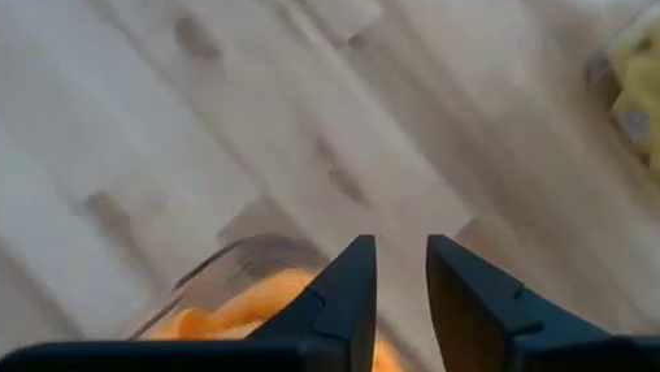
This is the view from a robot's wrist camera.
### Find the depth of the spot at pixel column 368, row 194.
Options: 1.44 metres | 0.83 metres | 0.27 metres | 0.47 metres
0.27 metres

### What is the distance between the camera and the spot at pixel column 22, row 298?
Options: 0.15 metres | 0.70 metres | 0.25 metres | 0.42 metres
0.25 metres

### What's the range from the camera to the spot at pixel column 143, row 324?
Options: 2.56 metres | 0.26 metres | 0.55 metres | 1.19 metres
0.26 metres

### At what distance from the camera does the spot at pixel column 321, row 34 appear?
Options: 1.27 metres | 0.59 metres | 0.13 metres | 0.28 metres
0.28 metres

### How much distance lies between the spot at pixel column 143, row 324 and the spot at pixel column 22, row 298, point to point?
Options: 0.22 metres | 0.12 metres | 0.07 metres
0.07 metres

